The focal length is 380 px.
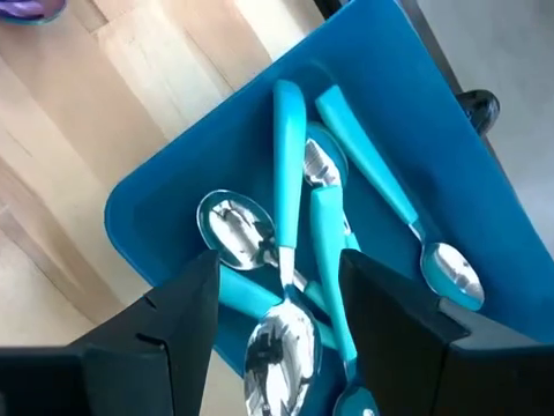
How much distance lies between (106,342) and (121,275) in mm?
158

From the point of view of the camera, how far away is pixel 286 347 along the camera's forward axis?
16.8 cm

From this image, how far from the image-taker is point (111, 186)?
0.200 metres

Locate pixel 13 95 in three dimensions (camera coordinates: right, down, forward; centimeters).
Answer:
(-13.4, -5.7, 18.2)

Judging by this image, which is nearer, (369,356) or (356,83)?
(369,356)

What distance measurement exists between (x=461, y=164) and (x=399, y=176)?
44mm

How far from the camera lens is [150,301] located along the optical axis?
0.071 meters

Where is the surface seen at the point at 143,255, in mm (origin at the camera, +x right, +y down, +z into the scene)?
(-73, 26, 202)

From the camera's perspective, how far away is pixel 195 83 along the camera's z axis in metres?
0.222

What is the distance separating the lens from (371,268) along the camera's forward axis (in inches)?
3.68

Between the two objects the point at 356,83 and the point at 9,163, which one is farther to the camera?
the point at 356,83

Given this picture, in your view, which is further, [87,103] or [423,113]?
[423,113]

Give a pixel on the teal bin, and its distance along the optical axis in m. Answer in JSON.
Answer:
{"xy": [463, 231], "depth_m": 0.284}

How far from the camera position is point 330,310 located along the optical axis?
22.9cm

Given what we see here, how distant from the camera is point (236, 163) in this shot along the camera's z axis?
9.00 inches

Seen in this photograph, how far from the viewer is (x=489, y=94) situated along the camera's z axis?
0.280 metres

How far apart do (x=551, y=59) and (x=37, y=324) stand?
2284mm

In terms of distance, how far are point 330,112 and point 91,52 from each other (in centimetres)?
14.2
